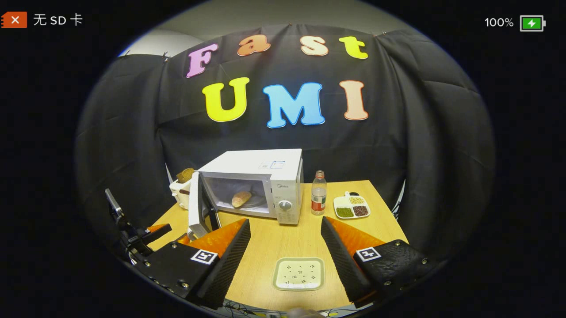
Q: Do you think point (298,152) or point (214,103) is closer to the camera?
A: Point (298,152) is nearer.
Q: Nearer to camera: point (256,117), or the bread roll located at (241,198)?
A: The bread roll located at (241,198) is in front.
Q: At what distance from the camera does point (296,84) appear? Give it in millimeters.
A: Somewhere near 717 mm.
Q: How far do you reckon the bread roll located at (241,198) is from point (256,117)? Give it in millimeters.
A: Roughly 537 mm in a straight line.
Q: What's the straight distance from point (266,65) over to point (168,120)? Give it in millimeters.
A: Straight line: 831 mm.
